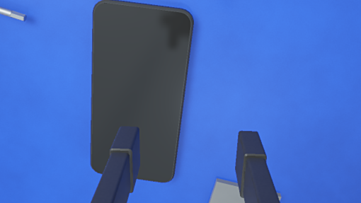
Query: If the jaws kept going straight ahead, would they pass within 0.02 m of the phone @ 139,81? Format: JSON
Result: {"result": false}
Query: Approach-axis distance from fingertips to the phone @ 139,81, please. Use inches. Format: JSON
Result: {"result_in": 3.9}
